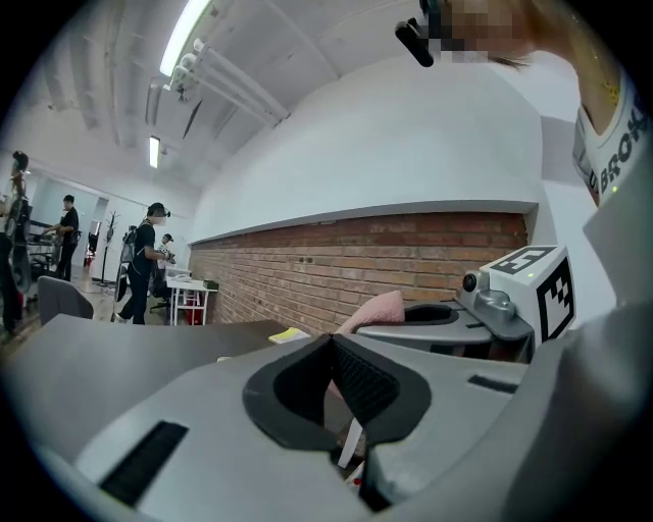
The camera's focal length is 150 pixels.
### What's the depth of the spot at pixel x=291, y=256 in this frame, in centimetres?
102.9

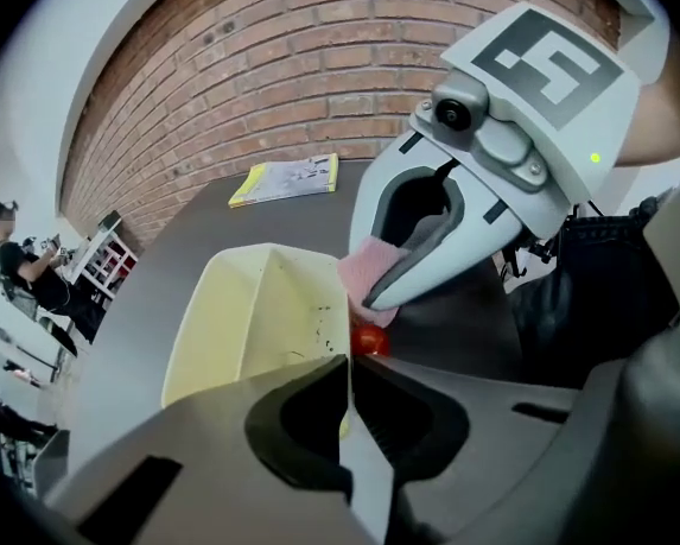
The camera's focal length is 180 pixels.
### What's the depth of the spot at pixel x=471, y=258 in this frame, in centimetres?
7.8

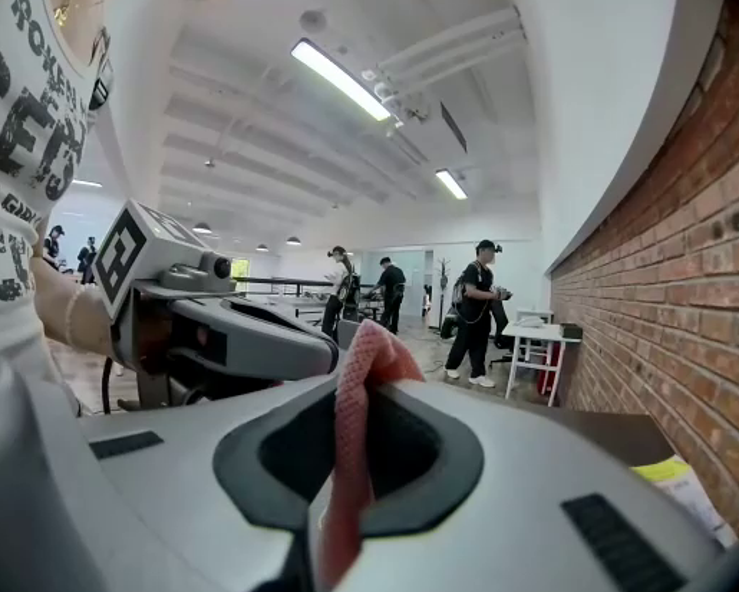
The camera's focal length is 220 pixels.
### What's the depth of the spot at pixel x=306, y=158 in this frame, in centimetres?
335.8

